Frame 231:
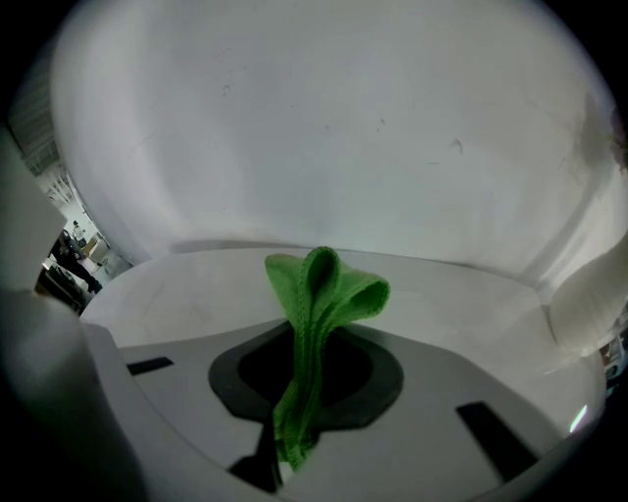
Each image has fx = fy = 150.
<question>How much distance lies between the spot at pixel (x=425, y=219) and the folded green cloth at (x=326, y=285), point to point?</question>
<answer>Estimated: 4.3 inches.</answer>
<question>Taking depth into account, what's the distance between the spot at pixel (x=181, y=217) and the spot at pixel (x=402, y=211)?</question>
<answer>It comes to 12.4 inches.</answer>
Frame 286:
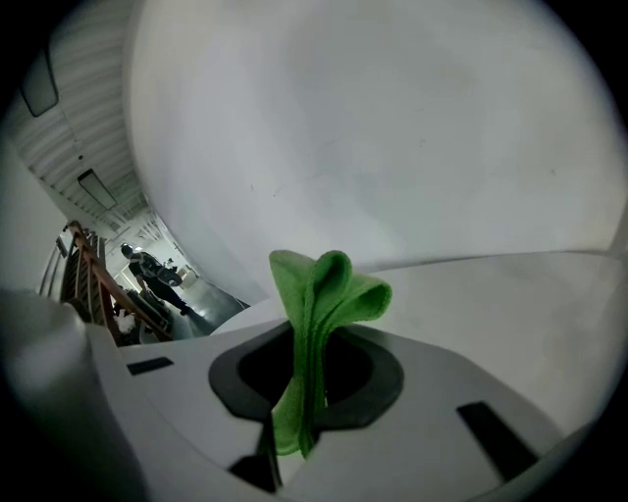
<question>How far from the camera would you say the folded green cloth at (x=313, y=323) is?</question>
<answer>About 3.3 inches from the camera.</answer>
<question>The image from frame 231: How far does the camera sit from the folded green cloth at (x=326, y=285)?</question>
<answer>About 3.7 inches from the camera.</answer>
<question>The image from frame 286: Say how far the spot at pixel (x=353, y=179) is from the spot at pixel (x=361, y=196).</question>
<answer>Looks like 1.1 inches.</answer>
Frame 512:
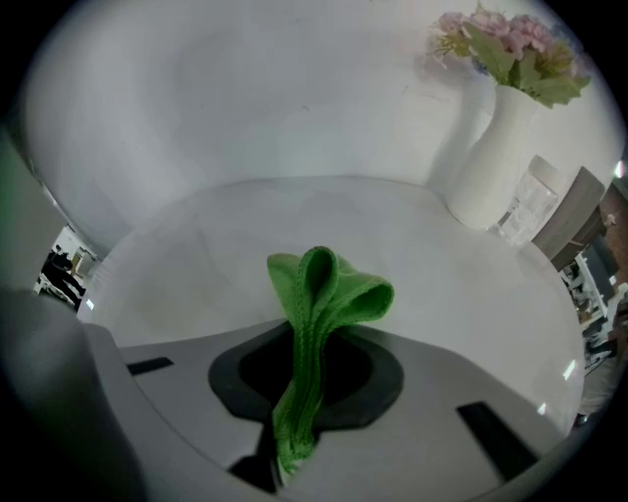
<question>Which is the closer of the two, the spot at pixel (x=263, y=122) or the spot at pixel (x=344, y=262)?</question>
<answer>Going with the spot at pixel (x=344, y=262).</answer>
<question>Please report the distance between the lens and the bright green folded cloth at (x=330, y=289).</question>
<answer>Depth: 3.5 inches.</answer>
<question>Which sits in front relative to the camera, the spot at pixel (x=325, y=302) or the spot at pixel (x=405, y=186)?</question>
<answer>That would be the spot at pixel (x=325, y=302).</answer>
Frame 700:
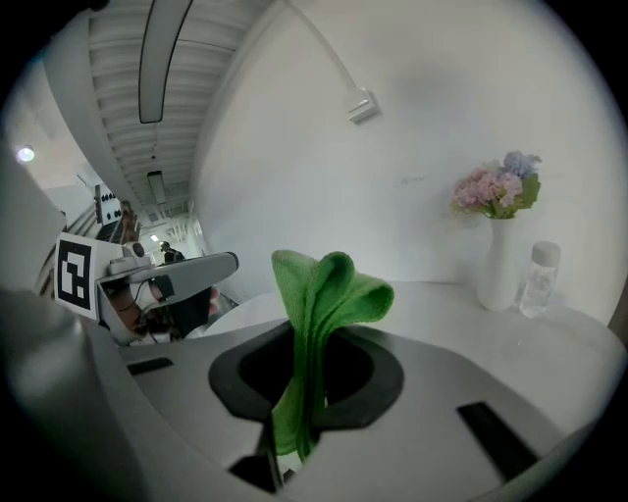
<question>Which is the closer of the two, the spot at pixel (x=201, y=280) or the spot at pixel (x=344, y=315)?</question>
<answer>The spot at pixel (x=344, y=315).</answer>
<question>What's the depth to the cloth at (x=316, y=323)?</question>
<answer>The cloth at (x=316, y=323) sits about 3.2 inches away.</answer>
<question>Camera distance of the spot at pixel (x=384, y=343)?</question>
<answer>About 2.6 inches.</answer>
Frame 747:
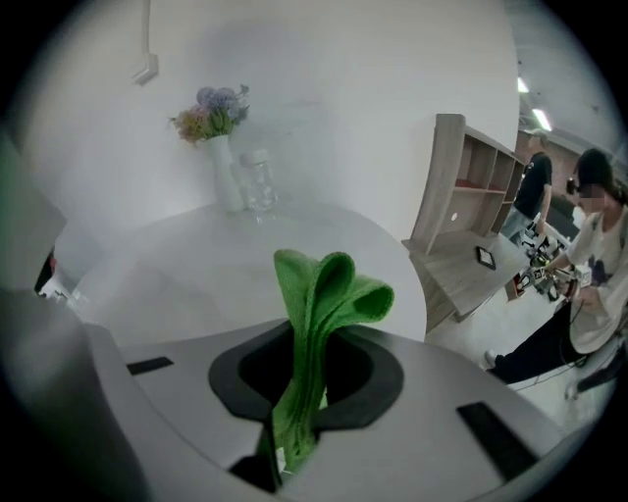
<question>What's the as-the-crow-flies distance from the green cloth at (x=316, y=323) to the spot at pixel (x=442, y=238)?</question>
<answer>Close to 38.1 inches.</answer>
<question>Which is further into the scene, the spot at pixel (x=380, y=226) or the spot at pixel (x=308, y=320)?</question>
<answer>The spot at pixel (x=380, y=226) is farther.</answer>
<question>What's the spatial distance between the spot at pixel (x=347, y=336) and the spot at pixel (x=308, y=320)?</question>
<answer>It comes to 0.9 inches.</answer>
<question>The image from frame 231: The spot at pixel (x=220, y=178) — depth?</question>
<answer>5.4 inches or so.</answer>
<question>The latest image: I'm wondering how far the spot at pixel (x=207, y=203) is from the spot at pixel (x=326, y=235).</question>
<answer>The distance is about 19.0 inches.</answer>
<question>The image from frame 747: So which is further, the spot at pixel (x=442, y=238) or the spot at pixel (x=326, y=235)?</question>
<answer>The spot at pixel (x=442, y=238) is farther.</answer>
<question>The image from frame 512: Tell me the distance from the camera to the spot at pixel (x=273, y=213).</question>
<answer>Roughly 8.3 inches.</answer>
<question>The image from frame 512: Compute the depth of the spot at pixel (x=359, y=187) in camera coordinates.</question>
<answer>About 9.3 inches from the camera.</answer>
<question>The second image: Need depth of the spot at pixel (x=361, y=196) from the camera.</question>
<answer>It's about 8.2 inches away.</answer>
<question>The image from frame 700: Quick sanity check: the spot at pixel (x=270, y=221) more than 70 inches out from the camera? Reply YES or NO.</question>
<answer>NO</answer>
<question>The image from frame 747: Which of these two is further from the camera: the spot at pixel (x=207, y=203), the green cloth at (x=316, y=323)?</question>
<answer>The spot at pixel (x=207, y=203) is farther.</answer>
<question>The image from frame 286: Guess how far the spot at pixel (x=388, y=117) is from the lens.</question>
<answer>It's 4.9 inches away.</answer>
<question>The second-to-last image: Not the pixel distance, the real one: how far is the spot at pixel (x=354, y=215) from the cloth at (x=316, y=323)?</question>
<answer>Approximately 18.4 inches.</answer>
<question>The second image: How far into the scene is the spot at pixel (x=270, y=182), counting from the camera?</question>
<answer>It's roughly 10.9 inches from the lens.</answer>
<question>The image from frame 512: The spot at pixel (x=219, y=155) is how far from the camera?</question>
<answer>Close to 9.6 inches.</answer>
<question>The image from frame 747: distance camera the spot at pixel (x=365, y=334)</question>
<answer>That's 3.0 inches.</answer>
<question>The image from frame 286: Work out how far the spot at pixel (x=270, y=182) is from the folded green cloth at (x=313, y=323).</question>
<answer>My estimate is 10.7 inches.</answer>
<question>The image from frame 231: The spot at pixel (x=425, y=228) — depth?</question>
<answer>Roughly 4.8 inches.</answer>
